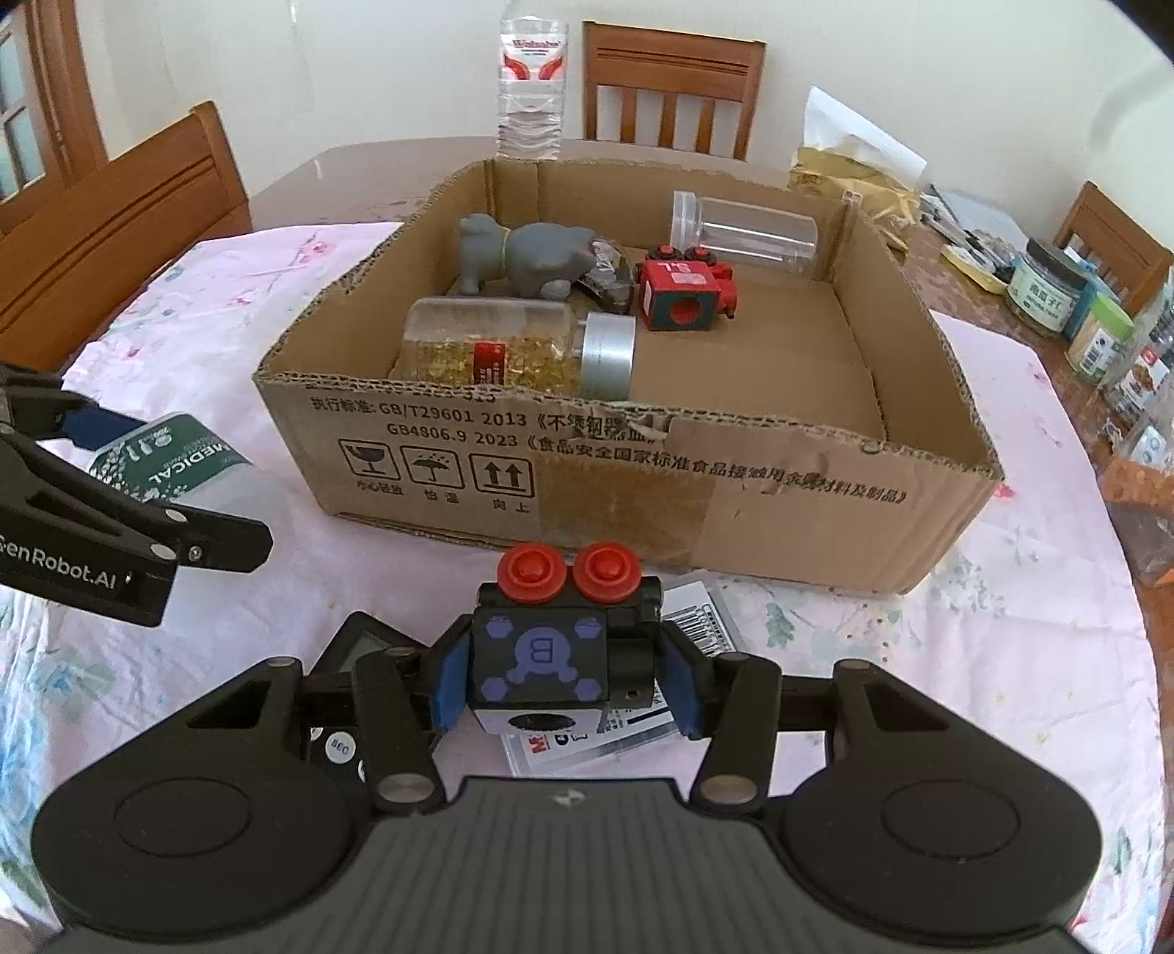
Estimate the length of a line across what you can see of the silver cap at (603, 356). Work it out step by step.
Physical size ≈ 1.9 cm
Opposite edges: (582, 354), (632, 359)
Size in pixels = √((632 − 582)² + (359 − 354)²) = 50 px
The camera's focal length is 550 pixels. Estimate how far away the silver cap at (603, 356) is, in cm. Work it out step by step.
Distance from the camera = focal length × physical size / size in pixels = 550 × 1.9 / 50 = 20.9 cm
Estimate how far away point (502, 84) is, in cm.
37.3
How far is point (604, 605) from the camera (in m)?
0.132
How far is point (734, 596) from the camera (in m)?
0.195
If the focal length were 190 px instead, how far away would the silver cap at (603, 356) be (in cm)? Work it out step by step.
Distance from the camera = focal length × physical size / size in pixels = 190 × 1.9 / 50 = 7.2 cm
